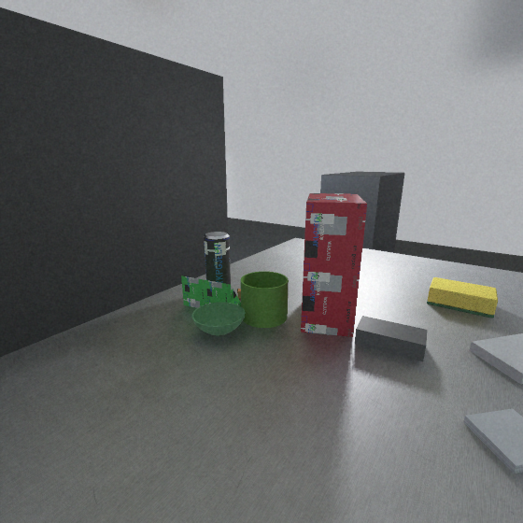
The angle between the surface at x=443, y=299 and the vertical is 1°.
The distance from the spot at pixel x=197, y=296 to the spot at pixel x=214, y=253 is 94 mm.
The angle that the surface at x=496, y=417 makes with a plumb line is 90°.
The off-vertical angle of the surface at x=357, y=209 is 0°.
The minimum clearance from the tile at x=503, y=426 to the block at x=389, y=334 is 109 mm.
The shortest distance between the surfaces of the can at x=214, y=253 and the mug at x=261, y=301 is 50 mm.
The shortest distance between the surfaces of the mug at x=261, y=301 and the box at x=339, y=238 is 28 mm.
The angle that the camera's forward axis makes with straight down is 72°.
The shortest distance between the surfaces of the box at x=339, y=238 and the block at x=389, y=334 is 6 mm.
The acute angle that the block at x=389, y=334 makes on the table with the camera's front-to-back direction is 62°.
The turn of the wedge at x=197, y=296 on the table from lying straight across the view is 24°.
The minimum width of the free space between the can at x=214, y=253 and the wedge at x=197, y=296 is 11 mm.
